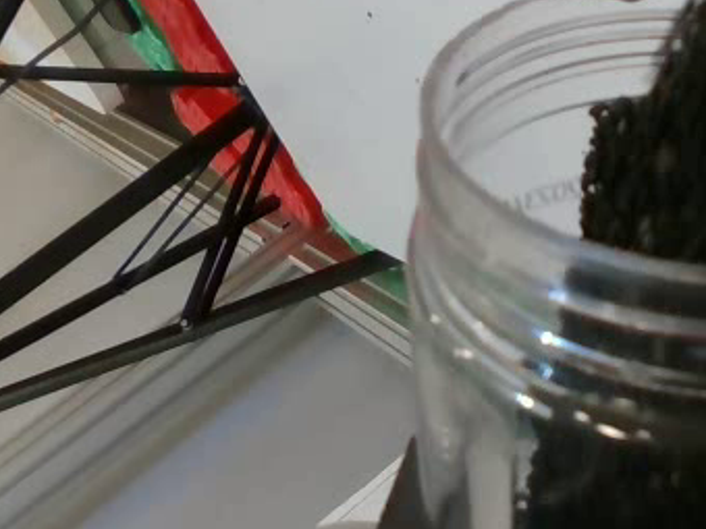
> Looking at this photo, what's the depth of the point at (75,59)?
127.2 cm
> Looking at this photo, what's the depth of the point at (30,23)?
128.7 cm
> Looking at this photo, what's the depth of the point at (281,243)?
115.8 cm
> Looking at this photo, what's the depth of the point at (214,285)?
85.0 cm
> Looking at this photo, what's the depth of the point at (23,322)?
139.3 cm
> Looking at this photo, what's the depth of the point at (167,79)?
92.7 cm
